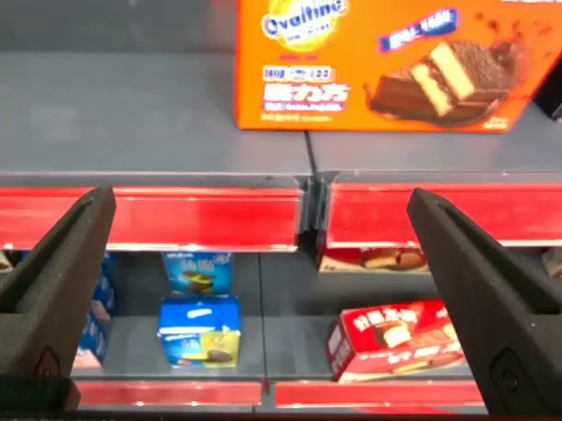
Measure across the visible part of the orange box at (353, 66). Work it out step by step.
Real size ~ 17.4 cm
Edges: (237, 66), (552, 66)
Apparent size = 552 - 237 = 315 px
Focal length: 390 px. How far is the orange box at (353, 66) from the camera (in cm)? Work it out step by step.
Depth = focal length * real size / apparent size = 390 * 17.4 / 315 = 21.5 cm
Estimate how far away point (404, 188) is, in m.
0.223
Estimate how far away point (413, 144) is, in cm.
24.0
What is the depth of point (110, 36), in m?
0.326
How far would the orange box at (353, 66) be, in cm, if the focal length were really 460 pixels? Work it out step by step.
Depth = focal length * real size / apparent size = 460 * 17.4 / 315 = 25.4 cm
